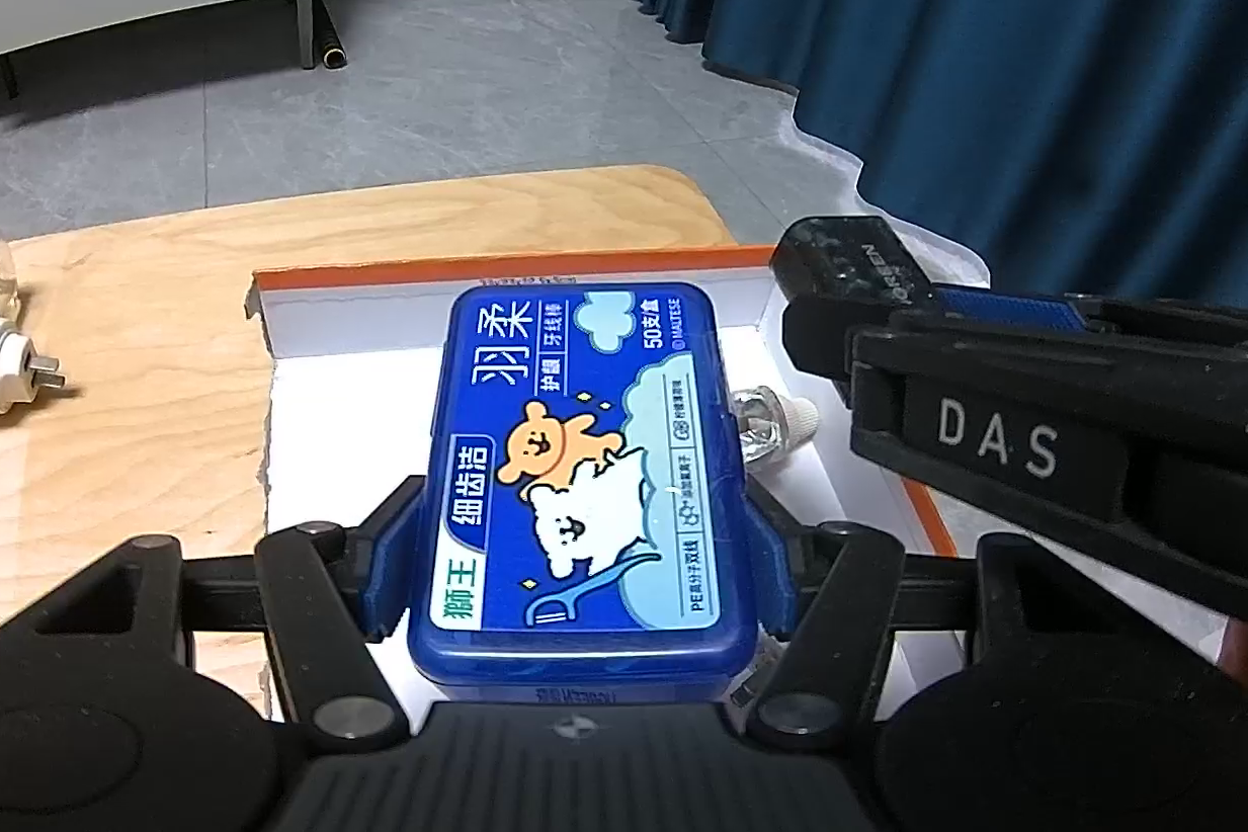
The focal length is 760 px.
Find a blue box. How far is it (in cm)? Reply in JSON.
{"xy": [581, 553], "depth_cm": 11.7}
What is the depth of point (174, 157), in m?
0.995
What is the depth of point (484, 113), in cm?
116.7
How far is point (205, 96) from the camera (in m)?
1.120
